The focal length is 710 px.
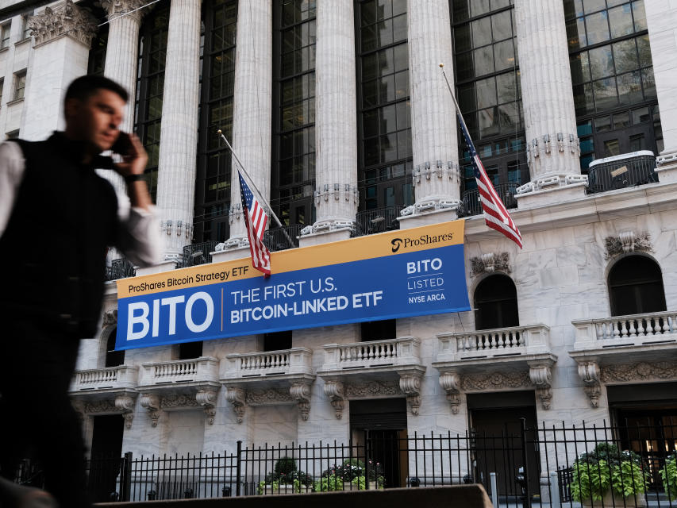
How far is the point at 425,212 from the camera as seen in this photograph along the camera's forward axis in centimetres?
2578

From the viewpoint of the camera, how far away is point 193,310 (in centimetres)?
2861

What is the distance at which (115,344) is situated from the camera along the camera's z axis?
32.6 m

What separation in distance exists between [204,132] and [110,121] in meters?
33.2

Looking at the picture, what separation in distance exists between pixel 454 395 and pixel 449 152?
9052mm

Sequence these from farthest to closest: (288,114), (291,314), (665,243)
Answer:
(288,114) > (291,314) > (665,243)

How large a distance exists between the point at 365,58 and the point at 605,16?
399 inches

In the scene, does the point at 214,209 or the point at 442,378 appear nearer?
the point at 442,378

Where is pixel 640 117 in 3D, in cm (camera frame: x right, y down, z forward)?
(1049, -476, 2481)

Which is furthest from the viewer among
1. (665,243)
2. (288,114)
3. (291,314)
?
(288,114)

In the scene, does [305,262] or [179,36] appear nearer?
[305,262]

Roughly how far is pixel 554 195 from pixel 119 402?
18.9 m

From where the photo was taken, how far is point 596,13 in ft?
87.2

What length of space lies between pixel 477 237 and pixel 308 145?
10.3m

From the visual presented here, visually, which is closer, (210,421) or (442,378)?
(442,378)

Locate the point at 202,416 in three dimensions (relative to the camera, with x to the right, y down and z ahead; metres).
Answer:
(-5.41, 6.47, 28.52)

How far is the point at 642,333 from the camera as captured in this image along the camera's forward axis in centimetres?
2046

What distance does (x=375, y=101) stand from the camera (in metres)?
30.8

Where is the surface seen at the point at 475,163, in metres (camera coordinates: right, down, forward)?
(4.13, -2.73, 21.48)

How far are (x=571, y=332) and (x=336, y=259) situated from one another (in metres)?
8.54

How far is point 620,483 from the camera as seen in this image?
13.6 meters

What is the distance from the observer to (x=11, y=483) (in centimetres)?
211

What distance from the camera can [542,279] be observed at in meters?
23.3
